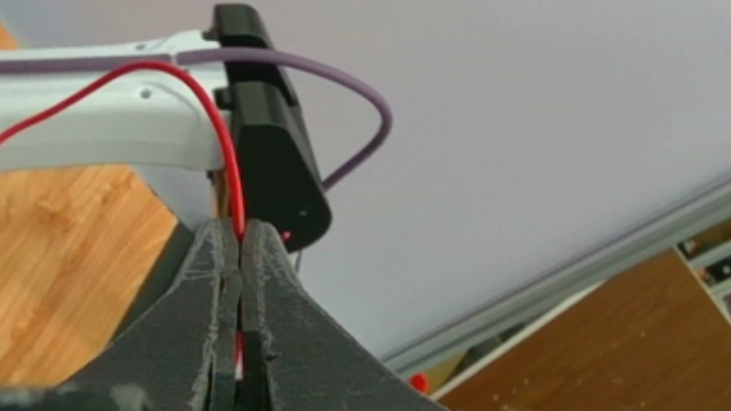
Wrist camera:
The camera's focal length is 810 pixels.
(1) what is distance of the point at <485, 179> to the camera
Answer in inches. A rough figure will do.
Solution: 37 inches
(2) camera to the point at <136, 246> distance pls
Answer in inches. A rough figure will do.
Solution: 33 inches
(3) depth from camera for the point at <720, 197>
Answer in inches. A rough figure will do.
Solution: 37 inches
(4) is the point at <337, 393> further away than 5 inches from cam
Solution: nope
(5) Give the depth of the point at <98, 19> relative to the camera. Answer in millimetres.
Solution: 894 millimetres
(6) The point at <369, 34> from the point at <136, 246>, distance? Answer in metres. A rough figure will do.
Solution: 0.34 metres
